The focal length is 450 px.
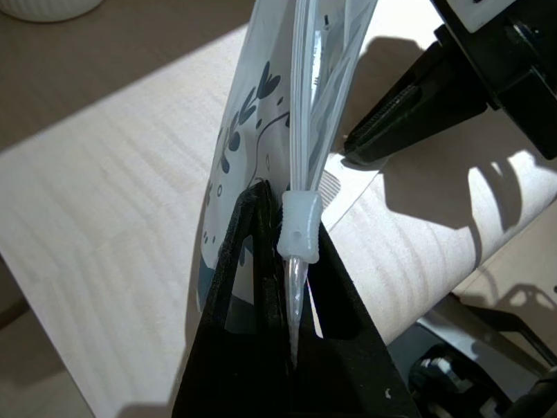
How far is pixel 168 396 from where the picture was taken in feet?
0.69

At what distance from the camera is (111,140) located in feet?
0.82

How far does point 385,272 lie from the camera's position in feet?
0.83

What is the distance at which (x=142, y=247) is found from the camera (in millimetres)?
231

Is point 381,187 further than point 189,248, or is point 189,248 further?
point 381,187

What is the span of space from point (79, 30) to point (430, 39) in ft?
0.76

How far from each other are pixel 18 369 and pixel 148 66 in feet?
2.81

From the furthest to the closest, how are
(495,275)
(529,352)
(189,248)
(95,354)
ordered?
1. (495,275)
2. (529,352)
3. (189,248)
4. (95,354)

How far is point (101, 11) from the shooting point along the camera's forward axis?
282 mm

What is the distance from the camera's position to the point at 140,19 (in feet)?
0.94

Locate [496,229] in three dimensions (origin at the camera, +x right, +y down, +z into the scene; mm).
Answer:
(128, 12, 280)

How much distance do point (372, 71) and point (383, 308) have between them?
151mm

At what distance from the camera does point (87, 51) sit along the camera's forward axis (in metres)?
0.27

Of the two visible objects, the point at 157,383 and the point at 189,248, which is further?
the point at 189,248

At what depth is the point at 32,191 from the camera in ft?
0.76

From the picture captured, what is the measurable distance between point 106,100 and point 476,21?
0.637 ft

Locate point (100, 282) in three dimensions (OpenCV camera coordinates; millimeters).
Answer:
(-91, 37, 222)
